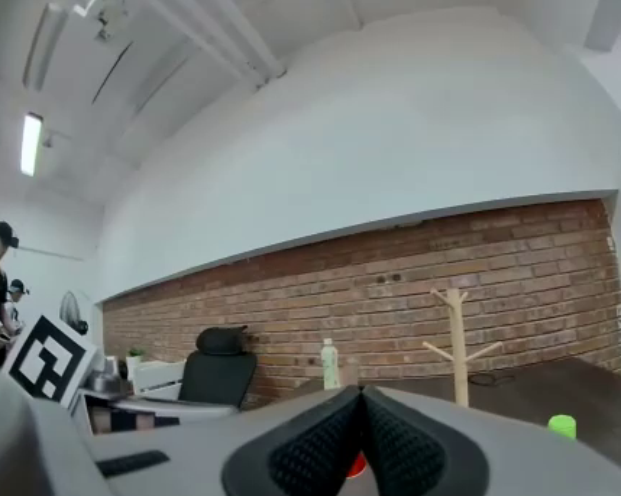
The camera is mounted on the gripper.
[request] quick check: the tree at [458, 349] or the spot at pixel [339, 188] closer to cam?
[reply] the tree at [458, 349]
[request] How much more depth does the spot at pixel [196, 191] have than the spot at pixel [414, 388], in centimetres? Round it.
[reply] 99 centimeters
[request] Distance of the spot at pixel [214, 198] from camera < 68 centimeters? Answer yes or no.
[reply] no
